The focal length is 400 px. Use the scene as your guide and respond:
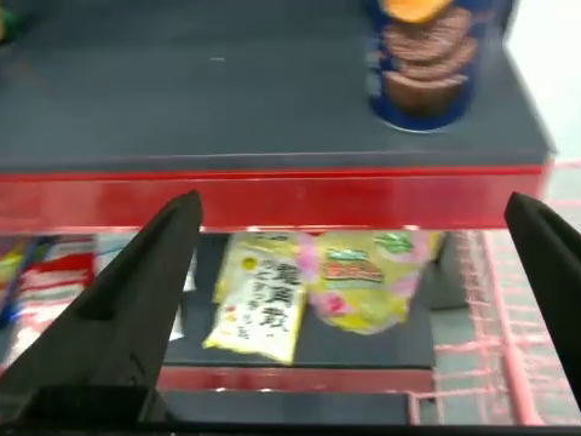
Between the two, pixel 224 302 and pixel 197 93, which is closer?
pixel 197 93

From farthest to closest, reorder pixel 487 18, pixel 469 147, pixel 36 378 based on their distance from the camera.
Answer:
pixel 469 147, pixel 487 18, pixel 36 378

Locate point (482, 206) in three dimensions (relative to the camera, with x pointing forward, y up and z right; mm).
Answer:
(221, 7, 111)

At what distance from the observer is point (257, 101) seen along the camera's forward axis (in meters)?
0.26

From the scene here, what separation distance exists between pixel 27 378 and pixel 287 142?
185 mm

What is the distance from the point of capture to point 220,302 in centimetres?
63.4

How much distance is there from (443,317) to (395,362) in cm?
63.2

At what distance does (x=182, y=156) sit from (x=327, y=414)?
2.018ft

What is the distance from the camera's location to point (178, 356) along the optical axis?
0.61 m

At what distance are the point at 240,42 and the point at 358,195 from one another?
0.18 meters

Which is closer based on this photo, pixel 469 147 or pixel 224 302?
pixel 469 147

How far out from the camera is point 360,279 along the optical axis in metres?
0.52

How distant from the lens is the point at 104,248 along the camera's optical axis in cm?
68.8

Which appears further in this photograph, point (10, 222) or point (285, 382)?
point (285, 382)

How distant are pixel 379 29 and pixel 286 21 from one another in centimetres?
16.3

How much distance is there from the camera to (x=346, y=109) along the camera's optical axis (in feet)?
0.81

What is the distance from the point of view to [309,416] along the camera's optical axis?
2.300 ft

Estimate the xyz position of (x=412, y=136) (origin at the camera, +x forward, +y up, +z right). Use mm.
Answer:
(226, 48, 71)

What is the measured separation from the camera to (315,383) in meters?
0.60

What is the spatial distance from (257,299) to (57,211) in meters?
0.41

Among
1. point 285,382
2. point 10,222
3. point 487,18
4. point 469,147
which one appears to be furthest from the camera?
point 285,382

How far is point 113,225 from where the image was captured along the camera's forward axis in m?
0.25

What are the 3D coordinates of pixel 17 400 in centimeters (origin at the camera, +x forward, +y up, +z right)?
(6.4, -2.8, -4.2)
